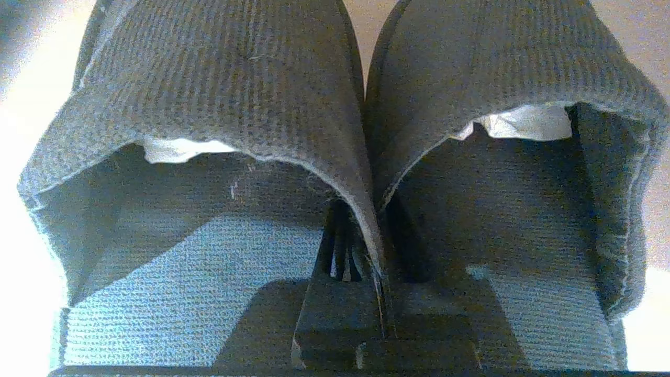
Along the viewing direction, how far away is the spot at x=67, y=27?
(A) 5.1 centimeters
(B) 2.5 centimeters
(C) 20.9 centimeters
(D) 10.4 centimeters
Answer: C
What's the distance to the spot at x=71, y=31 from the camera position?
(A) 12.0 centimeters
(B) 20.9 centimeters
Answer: B
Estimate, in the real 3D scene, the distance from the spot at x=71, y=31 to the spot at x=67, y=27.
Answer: 0.4 centimeters.
